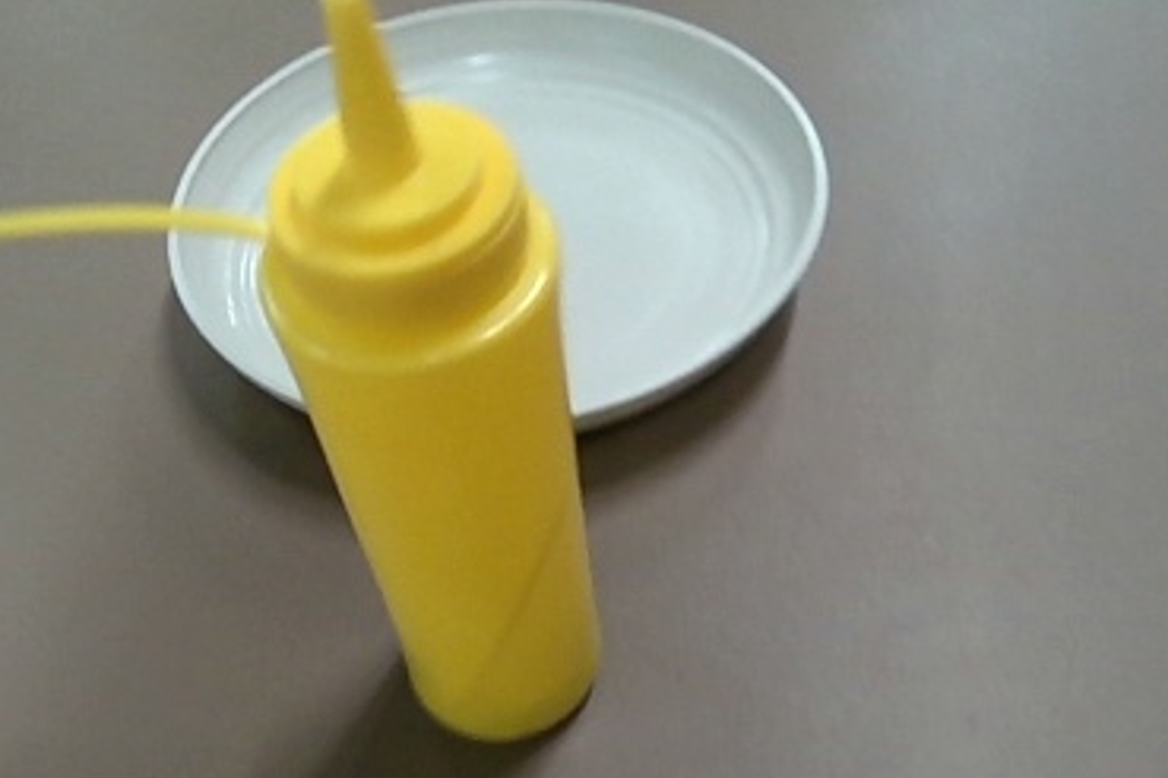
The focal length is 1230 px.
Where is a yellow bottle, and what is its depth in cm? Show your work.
Pixel: (409, 241)
Opposite edges: (291, 369), (558, 340)
Apparent size = sqrt((558 - 291)^2 + (369 - 340)^2) = 269 px
Physical size ≈ 4.1 cm
Depth = focal length * physical size / apparent size = 1230 * 4.1 / 269 = 18.7 cm
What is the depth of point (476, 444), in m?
0.20
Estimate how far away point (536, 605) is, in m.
0.25
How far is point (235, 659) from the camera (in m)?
0.31
